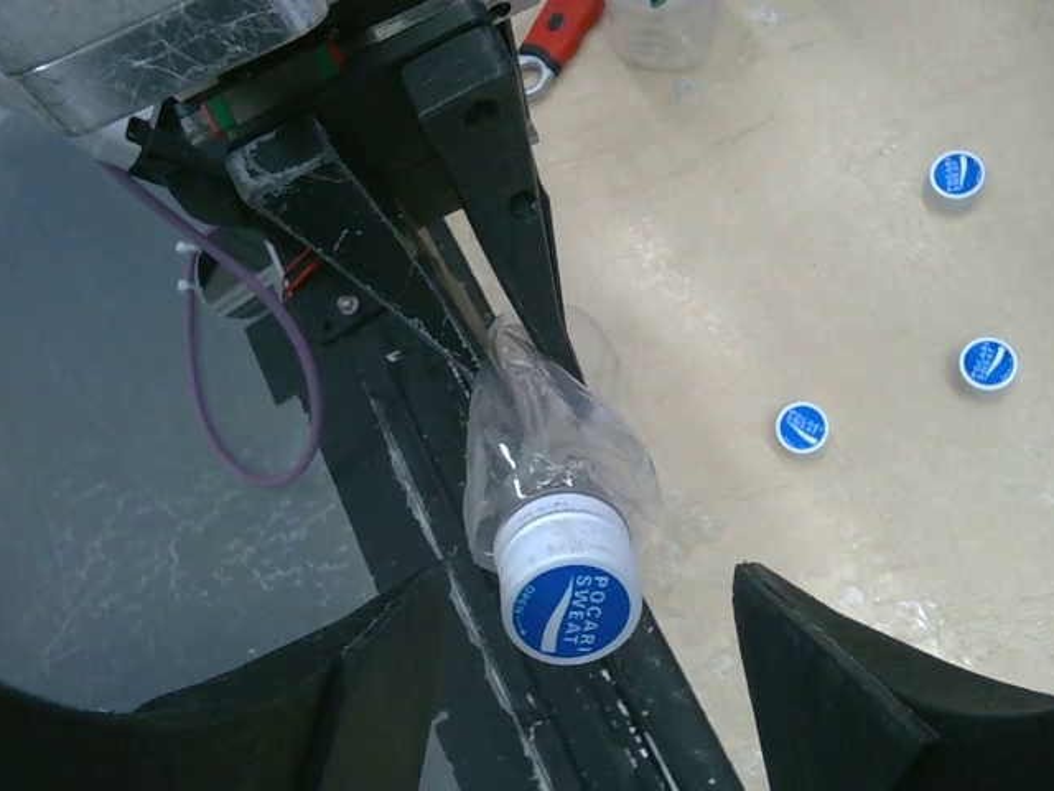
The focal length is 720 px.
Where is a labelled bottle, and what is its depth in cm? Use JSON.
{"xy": [562, 493], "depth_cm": 16.3}
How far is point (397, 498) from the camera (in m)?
0.463
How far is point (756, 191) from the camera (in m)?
0.443
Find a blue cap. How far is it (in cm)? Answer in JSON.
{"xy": [988, 355], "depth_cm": 38.0}
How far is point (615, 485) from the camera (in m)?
0.178
